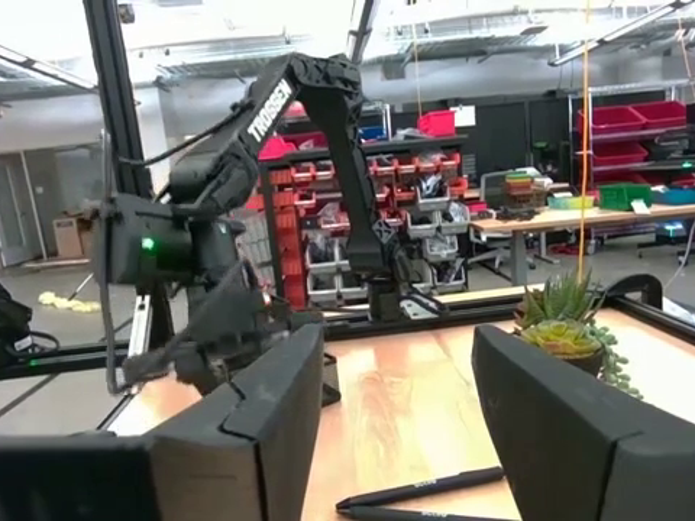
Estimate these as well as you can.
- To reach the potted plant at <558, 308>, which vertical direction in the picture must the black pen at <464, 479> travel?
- up
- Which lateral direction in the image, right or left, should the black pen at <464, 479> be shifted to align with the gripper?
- left
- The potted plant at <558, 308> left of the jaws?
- nope
